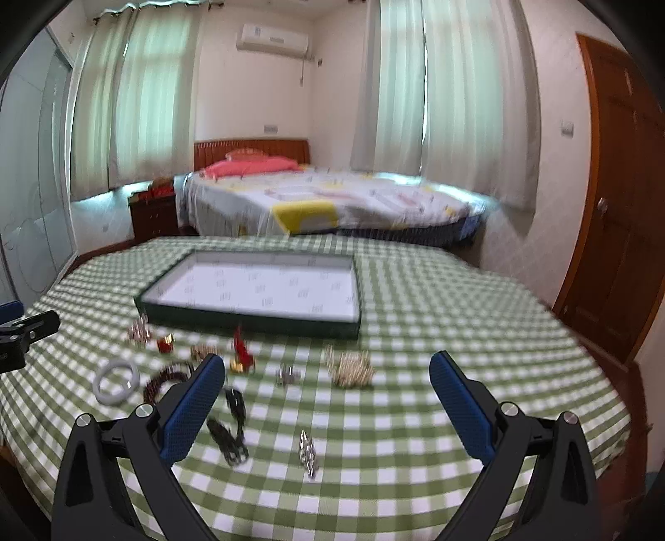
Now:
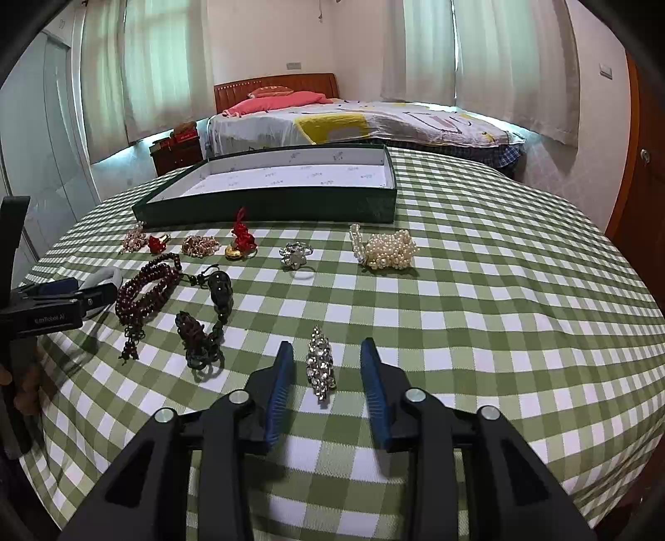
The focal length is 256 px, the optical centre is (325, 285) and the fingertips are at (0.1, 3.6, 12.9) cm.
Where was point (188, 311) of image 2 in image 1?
[214, 417]
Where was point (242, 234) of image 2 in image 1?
[242, 351]
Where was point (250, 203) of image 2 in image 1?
[244, 321]
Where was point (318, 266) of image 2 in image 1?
[304, 382]
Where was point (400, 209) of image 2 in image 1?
[363, 325]
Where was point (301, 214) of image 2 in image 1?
[286, 332]
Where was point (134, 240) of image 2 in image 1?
[141, 334]
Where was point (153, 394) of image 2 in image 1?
[199, 475]
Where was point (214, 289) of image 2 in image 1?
[231, 402]
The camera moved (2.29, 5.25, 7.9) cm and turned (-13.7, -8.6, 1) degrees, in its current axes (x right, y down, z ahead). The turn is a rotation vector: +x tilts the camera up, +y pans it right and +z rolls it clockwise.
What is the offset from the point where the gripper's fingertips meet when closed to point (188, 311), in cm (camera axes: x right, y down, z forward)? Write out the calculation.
In image 1: (214, 417)
Lens distortion: too large to triangulate
Depth by eye ≈ 16.1 cm
Right of the camera ≈ -9.6 cm
Down from the camera ≈ 1.8 cm
From the fingertips = (right, down, depth) - fingertips = (-9.6, 1.8, 16.1) - (0.1, 3.6, 12.9) = (-9.7, -1.8, 3.2) cm
Between the fingers? no
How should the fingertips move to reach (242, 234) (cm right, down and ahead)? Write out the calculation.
In image 1: (242, 351)
Lens distortion: too large to triangulate
Depth by eye ≈ 21.3 cm
Right of the camera ≈ -7.2 cm
Down from the camera ≈ -4.5 cm
From the fingertips = (right, down, depth) - fingertips = (-7.2, -4.5, 21.3) - (0.1, 3.6, 12.9) = (-7.3, -8.1, 8.4) cm
Between the fingers? no
